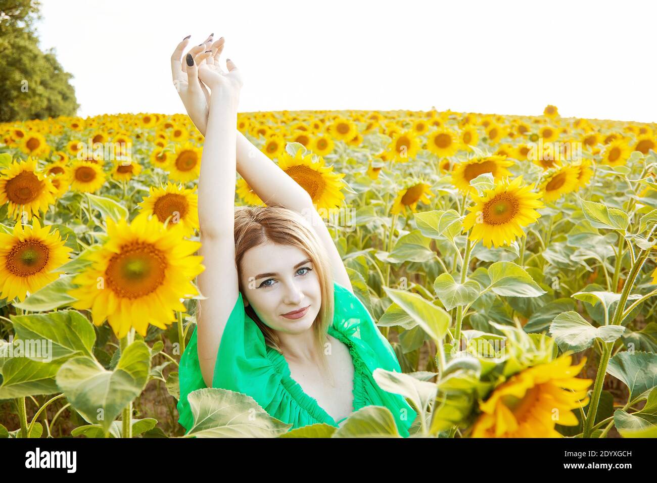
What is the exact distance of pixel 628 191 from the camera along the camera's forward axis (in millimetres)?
4109

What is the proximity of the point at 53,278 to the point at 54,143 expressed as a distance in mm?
9937

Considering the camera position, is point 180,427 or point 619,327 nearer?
point 619,327

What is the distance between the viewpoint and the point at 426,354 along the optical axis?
3.71 m

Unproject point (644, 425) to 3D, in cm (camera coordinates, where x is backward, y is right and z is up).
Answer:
(-139, 91, -53)

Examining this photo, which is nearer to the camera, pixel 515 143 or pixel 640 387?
pixel 640 387

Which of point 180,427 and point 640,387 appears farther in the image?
point 180,427

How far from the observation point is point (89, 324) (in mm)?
868

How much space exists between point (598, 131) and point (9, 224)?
9826mm

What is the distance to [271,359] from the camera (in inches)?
61.2

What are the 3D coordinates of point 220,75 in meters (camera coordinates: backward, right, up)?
(-1.47, -0.33, 0.51)

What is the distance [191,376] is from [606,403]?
188cm

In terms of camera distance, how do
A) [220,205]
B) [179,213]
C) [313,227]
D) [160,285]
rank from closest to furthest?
[160,285] → [220,205] → [313,227] → [179,213]

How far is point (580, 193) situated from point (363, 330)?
434cm

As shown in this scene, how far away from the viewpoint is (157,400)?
3.08m

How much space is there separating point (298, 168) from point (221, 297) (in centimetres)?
115

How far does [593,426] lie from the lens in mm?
1735

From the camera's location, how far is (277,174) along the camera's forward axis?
1.83m

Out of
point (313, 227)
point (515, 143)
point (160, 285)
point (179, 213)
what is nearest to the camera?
point (160, 285)

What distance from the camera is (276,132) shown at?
23.2 feet

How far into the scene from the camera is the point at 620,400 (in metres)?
3.10
